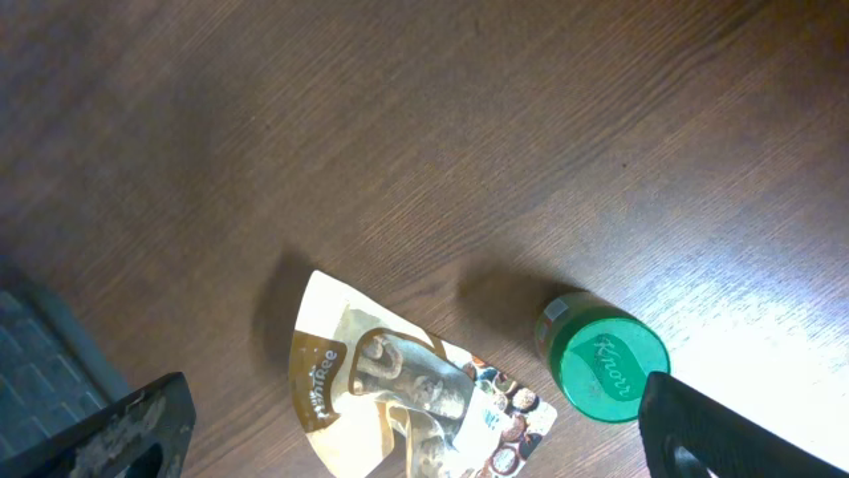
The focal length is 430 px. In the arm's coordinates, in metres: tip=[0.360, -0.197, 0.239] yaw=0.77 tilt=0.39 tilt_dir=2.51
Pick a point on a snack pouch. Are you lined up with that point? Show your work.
Snack pouch: at (381, 379)
Spot straight below the gripper: (444, 267)
Offset right in the picture ≈ -0.044 m
Offset up in the picture ≈ -0.078 m
Picture right, in the arm's axes = (cos(yaw), sin(yaw)) = (cos(0.77), sin(0.77)) = (0.718, 0.696)
Picture up, in the arm's axes = (-sin(yaw), cos(yaw)) = (-0.696, 0.718)
Move = offset right × picture right + offset up × picture up = -0.044 × (0.718, 0.696) + (-0.078) × (-0.696, 0.718) = (0.023, -0.087) m
Goal = tip + move = (0.360, -0.197) + (0.023, -0.087) = (0.383, -0.284) m
Distance to move = √(0.023² + (-0.087)²) = 0.090 m
Lined up (within 0.02 m)? 0.090 ≥ 0.02, so no
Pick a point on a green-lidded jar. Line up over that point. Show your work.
Green-lidded jar: at (602, 351)
Spot straight below the gripper: (444, 267)
Offset right in the picture ≈ 0.097 m
Offset up in the picture ≈ -0.040 m
Picture right, in the arm's axes = (cos(yaw), sin(yaw)) = (cos(0.77), sin(0.77)) = (0.718, 0.696)
Picture up, in the arm's axes = (-sin(yaw), cos(yaw)) = (-0.696, 0.718)
Move = offset right × picture right + offset up × picture up = 0.097 × (0.718, 0.696) + (-0.040) × (-0.696, 0.718) = (0.097, 0.039) m
Goal = tip + move = (0.360, -0.197) + (0.097, 0.039) = (0.457, -0.158) m
Distance to move = √(0.097² + 0.039²) = 0.105 m
Lined up to begin with (within 0.02 m)? 0.105 ≥ 0.02, so no
